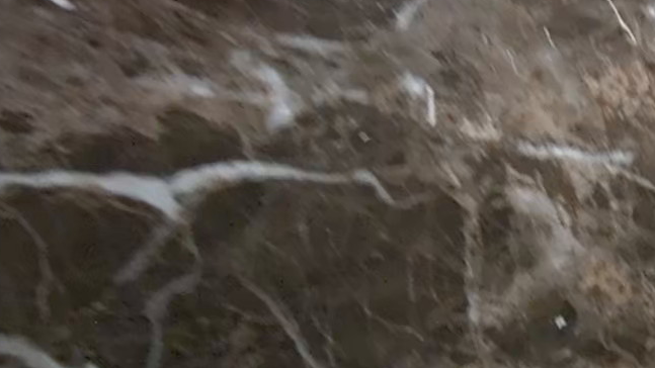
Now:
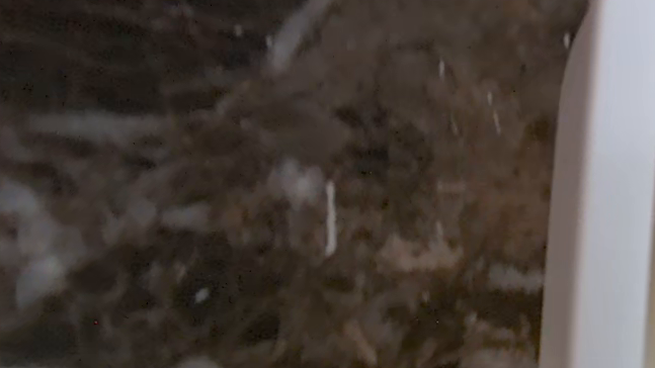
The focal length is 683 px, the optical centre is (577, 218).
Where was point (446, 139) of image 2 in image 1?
[490, 72]
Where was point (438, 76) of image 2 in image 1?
[483, 40]
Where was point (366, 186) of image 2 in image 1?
[450, 90]
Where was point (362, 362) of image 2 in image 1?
[452, 184]
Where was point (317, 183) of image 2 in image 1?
[424, 86]
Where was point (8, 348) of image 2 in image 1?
[261, 151]
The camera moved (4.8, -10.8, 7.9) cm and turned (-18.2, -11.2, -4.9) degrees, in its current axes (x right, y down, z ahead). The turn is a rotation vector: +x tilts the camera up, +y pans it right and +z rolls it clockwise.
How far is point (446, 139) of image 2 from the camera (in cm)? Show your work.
Same point in image 1: (490, 72)
Lens distortion: small, but non-square pixels can throw off triangulation
Depth ~ 13.6 cm
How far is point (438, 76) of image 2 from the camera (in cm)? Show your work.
Same point in image 1: (483, 40)
Lens distortion: small, but non-square pixels can throw off triangulation
Depth ~ 13.5 cm
